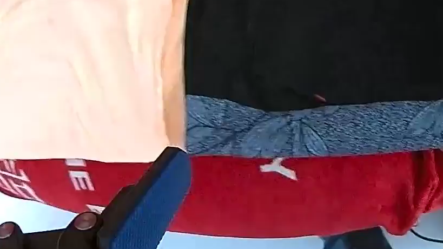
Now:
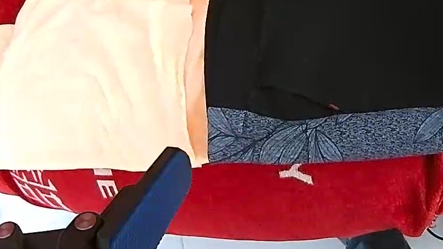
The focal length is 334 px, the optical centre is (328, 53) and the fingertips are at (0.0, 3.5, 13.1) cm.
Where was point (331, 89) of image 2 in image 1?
[318, 80]
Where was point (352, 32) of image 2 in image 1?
[342, 20]
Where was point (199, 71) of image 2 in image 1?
[178, 57]
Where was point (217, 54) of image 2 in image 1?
[199, 40]
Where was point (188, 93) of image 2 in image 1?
[165, 80]
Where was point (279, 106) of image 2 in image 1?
[263, 96]
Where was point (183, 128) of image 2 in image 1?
[159, 117]
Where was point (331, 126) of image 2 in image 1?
[317, 119]
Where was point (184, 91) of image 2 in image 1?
[161, 78]
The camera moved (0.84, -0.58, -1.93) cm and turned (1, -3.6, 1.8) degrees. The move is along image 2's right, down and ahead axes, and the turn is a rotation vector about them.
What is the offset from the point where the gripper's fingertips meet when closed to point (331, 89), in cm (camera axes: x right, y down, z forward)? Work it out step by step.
In image 1: (318, 80)
Lens distortion: small
Without the rotation = (318, 80) rotated by (-1, 3.6, -1.8) degrees = (340, 86)
Shift in x = 340 - 331 = 9 px, too small to triangulate
Depth: about 32.4 cm
Right of the camera = (x - centre x) * depth / focal length = (331 - 328) * 32.4 / 334 = 0.3 cm
Down from the camera = (y - centre y) * depth / focal length = (89 - 53) * 32.4 / 334 = 3.5 cm
Offset = (right, down, depth) - fingertips = (0.3, 3.5, 32.4) - (0.0, 3.5, 13.1) = (0.3, 0.0, 19.3) cm
Between the fingers? no
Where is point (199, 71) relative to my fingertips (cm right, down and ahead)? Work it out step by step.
In image 1: (178, 57)
Lens distortion: too large to triangulate
Depth: about 34.5 cm
Right of the camera: about -14.0 cm
Down from the camera: about 2.0 cm
Offset = (right, down, depth) - fingertips = (-14.0, 2.0, 34.5) - (0.0, 3.5, 13.1) = (-14.0, -1.5, 21.4) cm
Between the fingers? no
